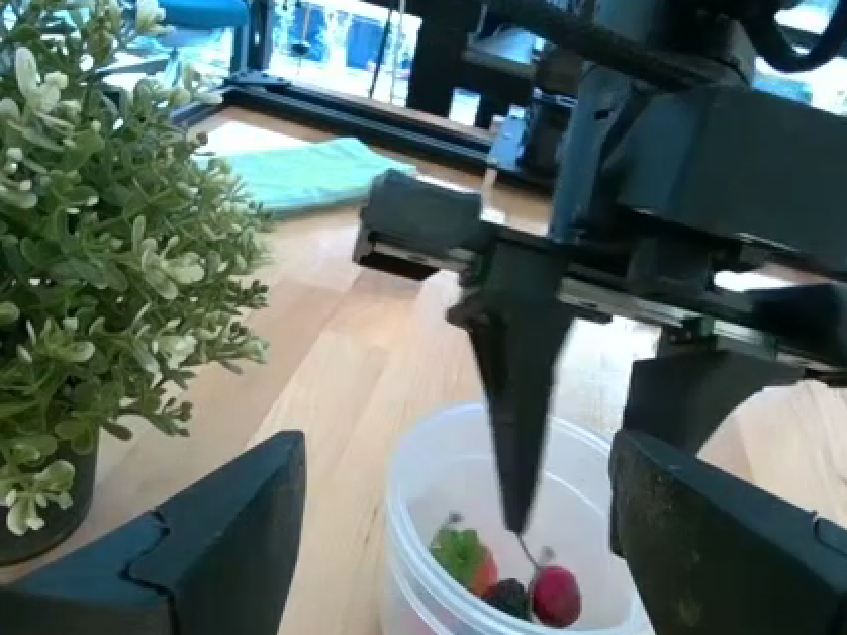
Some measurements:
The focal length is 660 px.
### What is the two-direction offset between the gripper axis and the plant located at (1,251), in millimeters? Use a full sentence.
It's 108 millimeters left and 23 millimeters up in the gripper's frame.

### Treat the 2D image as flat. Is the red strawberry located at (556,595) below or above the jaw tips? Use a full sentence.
In the 2D image, the red strawberry located at (556,595) is below the jaw tips.

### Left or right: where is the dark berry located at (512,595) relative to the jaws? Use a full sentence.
Measured against the claw, the dark berry located at (512,595) lies right.

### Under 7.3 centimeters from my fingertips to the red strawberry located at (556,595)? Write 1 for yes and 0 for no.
0

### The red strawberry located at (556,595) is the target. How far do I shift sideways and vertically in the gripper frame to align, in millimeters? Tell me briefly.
You'd move 56 millimeters right and 124 millimeters down.

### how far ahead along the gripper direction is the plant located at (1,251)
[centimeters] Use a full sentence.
The forward distance from the fingertips along the tool axis to the plant located at (1,251) is 6.4 centimeters.

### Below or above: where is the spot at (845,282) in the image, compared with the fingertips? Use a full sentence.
In the image, the spot at (845,282) is above the fingertips.

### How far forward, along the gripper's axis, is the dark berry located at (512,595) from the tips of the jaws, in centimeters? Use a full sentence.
Looking down the gripper's axis, the fingertips are behind the dark berry located at (512,595) by 11.1 centimeters.

